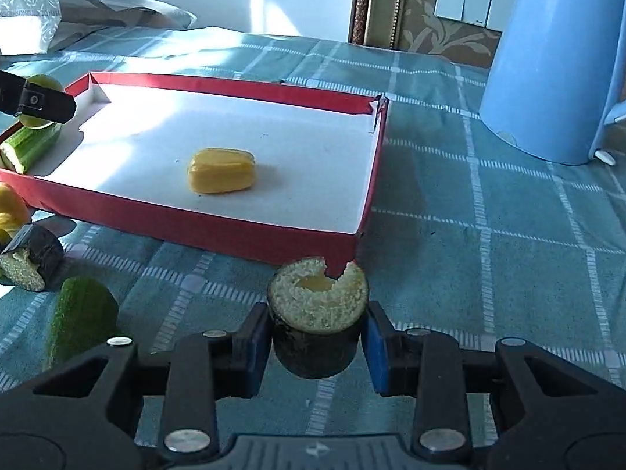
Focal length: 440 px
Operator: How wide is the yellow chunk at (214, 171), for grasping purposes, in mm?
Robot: 32 millimetres
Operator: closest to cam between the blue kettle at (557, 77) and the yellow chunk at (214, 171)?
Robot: the yellow chunk
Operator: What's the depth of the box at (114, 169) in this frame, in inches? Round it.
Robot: 13 inches
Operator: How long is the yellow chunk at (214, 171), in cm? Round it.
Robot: 5 centimetres
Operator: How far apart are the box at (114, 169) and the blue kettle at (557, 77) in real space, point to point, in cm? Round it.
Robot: 42 centimetres
